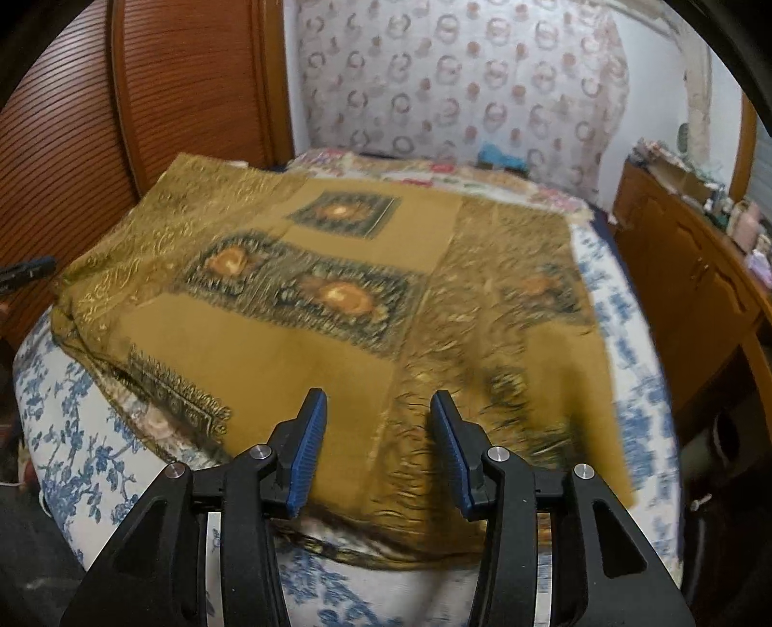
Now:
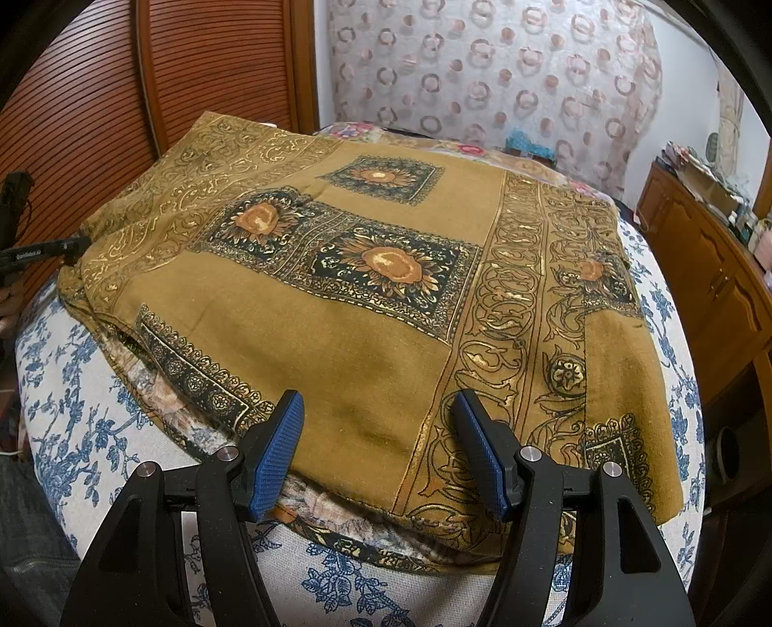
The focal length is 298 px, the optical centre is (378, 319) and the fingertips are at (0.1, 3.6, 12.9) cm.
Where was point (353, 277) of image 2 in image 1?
[308, 308]
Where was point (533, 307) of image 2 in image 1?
[475, 326]
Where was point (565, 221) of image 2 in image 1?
[516, 239]
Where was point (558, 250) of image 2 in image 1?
[506, 269]
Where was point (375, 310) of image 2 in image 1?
[328, 337]
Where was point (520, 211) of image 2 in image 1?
[472, 234]
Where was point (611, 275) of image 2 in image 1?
[557, 287]
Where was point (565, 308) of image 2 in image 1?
[507, 324]
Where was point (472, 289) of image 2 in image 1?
[417, 315]
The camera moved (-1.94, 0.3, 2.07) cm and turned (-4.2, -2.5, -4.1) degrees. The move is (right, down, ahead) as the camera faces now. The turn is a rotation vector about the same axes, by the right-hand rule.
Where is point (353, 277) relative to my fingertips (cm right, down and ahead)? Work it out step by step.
Same point in image 1: (308, 308)
Lens distortion: small
Corrected for the turn = (308, 308) rotated by (4.2, 2.5, 4.1) degrees = (323, 282)
Parallax in x = 323 - 353 = -30 px
Pixels from centre = 323 - 378 = -55 px
Depth = (focal length * move right - pixels from centre * move ahead) / parallax = (298 * (-1.94) - (-55) * 2.07) / (-30) = (-578.12 - (-113.85)) / (-30) = -464.27 / (-30) = 15.5 cm
Right of the camera = (x - centre x) * depth / focal length = (353 - 378) * 15.5 / 298 = -1.3 cm
Down from the camera = (y - centre y) * depth / focal length = (277 - 319) * 15.5 / 298 = -2.2 cm
Offset = (right, down, depth) - fingertips = (-1.3, -2.2, 15.5) - (0.1, 3.6, 12.9) = (-1.4, -5.8, 2.6) cm
Between the fingers? no
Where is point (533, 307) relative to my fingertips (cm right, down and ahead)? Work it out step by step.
Same point in image 1: (475, 326)
Lens distortion: too large to triangulate
Estimated depth ~ 14.7 cm
Right of the camera ~ 8.4 cm
Down from the camera ~ -0.7 cm
Offset = (right, down, depth) - fingertips = (8.4, -0.7, 14.7) - (0.1, 3.6, 12.9) = (8.3, -4.3, 1.8) cm
Between the fingers? no
